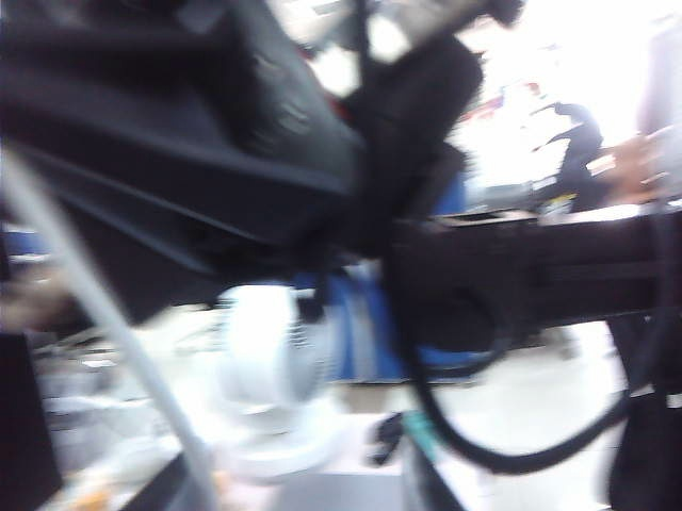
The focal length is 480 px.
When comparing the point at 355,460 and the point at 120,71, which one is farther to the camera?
the point at 355,460

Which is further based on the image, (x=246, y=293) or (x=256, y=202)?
(x=246, y=293)

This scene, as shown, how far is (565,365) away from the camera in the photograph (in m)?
2.663

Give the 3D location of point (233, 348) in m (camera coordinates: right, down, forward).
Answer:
(-0.180, 0.142, 0.748)

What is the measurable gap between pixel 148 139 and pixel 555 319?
177mm

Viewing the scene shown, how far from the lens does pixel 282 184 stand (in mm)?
103

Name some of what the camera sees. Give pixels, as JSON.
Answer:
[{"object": "looping black cable", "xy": [510, 462]}]

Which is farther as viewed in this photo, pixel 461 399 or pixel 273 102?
pixel 461 399

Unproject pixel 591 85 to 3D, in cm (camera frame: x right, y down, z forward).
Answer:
(196.9, -139.7, 396.2)

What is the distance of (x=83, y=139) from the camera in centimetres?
7.7

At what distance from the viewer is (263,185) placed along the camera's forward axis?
0.331ft

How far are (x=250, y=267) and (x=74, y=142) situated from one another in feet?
0.196

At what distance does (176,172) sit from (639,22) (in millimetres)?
4706

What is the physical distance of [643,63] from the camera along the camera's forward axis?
381.7 cm

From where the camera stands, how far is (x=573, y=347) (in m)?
2.873

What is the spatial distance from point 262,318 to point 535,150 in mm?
3892

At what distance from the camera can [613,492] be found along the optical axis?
1063mm

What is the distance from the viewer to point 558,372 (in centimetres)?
259.5
